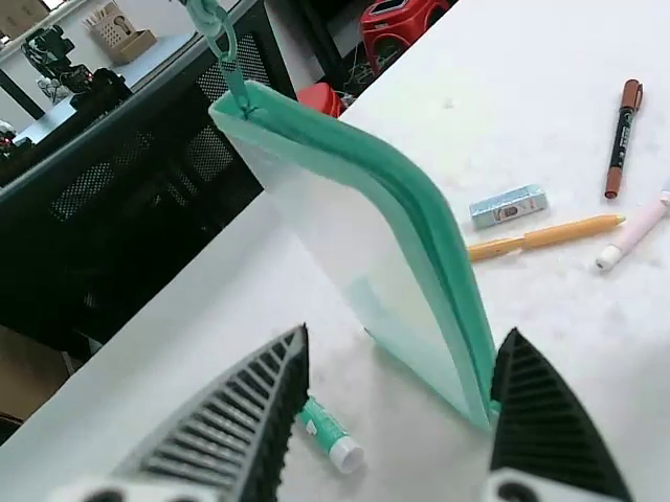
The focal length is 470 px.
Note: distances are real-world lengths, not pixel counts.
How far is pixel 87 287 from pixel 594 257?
0.56 metres

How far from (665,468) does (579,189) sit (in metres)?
0.22

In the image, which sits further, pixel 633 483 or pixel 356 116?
pixel 356 116

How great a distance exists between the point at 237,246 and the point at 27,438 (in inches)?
12.98

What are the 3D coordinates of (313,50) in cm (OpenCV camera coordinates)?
(-11.3, -100.2, 234.8)

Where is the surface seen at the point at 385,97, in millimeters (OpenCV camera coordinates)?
(69, -216, 659)

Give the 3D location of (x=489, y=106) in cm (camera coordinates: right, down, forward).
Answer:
(16.8, -16.1, 52.0)

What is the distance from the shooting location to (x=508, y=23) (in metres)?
0.61

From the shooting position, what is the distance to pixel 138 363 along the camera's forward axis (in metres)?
0.54

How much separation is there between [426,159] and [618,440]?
33.5 cm

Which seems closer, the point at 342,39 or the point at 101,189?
the point at 101,189

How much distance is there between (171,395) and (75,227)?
21.7cm

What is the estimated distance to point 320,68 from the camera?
8.032 ft

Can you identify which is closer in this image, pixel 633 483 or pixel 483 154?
pixel 633 483

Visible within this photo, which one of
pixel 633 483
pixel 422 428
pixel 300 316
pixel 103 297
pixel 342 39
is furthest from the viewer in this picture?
pixel 342 39

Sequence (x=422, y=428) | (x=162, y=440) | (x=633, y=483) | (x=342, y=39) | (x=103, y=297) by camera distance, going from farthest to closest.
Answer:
(x=342, y=39)
(x=103, y=297)
(x=422, y=428)
(x=633, y=483)
(x=162, y=440)

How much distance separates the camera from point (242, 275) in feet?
1.79

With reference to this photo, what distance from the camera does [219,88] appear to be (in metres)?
0.56

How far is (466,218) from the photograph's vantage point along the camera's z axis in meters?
0.43

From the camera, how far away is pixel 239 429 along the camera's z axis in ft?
0.30

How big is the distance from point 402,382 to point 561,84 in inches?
13.54

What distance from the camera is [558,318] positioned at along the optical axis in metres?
0.32

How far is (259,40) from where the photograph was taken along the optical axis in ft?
1.90
